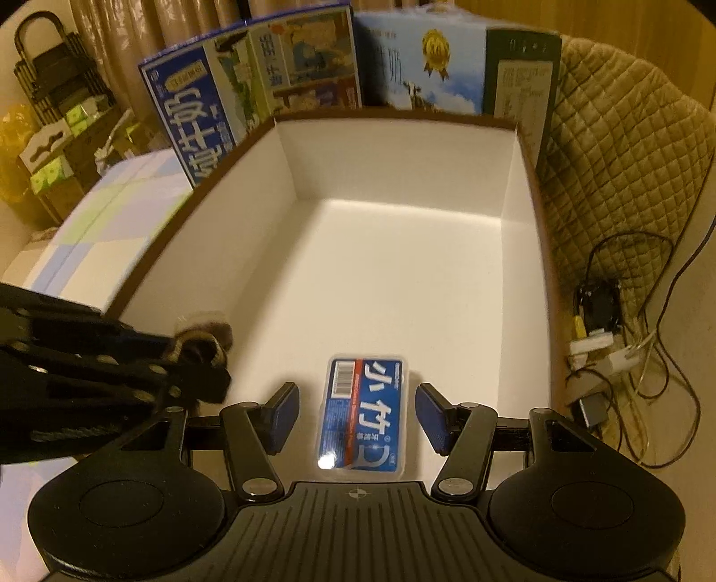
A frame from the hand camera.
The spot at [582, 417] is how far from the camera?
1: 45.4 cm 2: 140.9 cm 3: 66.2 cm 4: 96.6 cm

1

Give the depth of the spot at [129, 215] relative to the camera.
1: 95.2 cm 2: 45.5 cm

2

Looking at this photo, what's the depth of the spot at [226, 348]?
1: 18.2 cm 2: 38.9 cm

1

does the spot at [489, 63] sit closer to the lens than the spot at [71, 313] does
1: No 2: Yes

1

